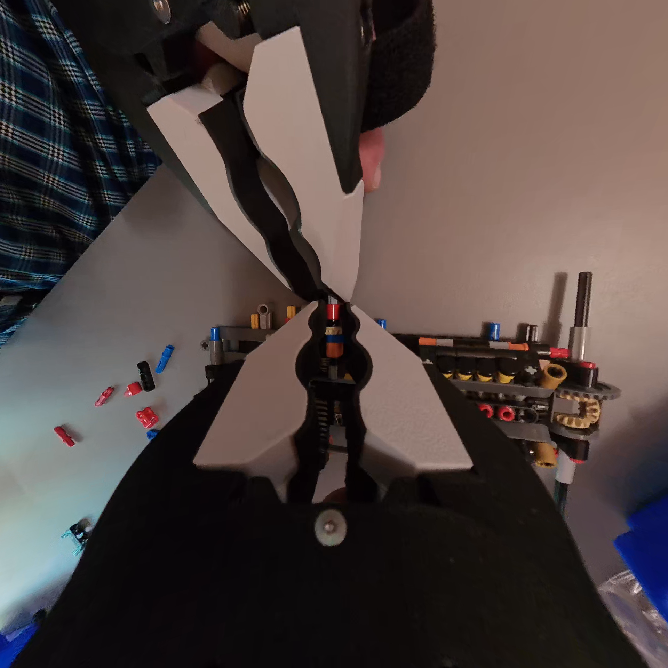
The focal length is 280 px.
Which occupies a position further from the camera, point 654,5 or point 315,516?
point 654,5

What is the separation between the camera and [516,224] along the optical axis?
0.443 ft

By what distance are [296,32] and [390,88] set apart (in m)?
0.030

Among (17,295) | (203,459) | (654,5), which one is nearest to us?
(203,459)

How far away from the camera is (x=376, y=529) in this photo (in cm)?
4.9

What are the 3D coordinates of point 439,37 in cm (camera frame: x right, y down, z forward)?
(4.9, -13.9, 13.1)

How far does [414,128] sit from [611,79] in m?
0.079

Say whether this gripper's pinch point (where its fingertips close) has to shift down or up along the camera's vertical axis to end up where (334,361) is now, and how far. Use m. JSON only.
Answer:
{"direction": "down", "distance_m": 0.029}

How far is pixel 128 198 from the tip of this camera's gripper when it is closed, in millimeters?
234

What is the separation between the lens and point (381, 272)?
157 millimetres

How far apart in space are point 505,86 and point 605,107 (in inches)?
1.63

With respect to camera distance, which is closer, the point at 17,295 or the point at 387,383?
the point at 387,383

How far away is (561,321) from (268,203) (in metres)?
0.149

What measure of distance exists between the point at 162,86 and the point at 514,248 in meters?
0.156

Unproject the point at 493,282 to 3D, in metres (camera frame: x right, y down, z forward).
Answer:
(0.081, -0.026, 0.142)

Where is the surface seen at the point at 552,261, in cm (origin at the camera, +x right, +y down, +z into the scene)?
(10.4, -3.5, 13.3)

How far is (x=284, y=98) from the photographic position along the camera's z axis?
0.255 ft

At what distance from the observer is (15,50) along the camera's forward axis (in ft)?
0.533

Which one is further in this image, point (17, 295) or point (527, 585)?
point (17, 295)

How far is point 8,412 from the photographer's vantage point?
0.278 m

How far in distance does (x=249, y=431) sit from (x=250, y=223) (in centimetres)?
8.7

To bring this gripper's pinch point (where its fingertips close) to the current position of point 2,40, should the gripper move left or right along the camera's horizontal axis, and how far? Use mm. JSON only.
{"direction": "left", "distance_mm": 186}

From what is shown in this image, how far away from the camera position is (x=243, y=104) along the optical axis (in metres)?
0.088

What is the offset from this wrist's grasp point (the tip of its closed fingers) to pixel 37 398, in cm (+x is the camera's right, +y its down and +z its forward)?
(-27.7, 7.5, 10.9)

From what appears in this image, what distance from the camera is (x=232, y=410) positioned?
0.251 feet

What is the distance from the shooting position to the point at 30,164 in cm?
18.5

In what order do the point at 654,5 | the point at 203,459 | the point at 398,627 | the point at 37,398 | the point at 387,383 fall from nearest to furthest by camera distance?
the point at 398,627 → the point at 203,459 → the point at 387,383 → the point at 654,5 → the point at 37,398
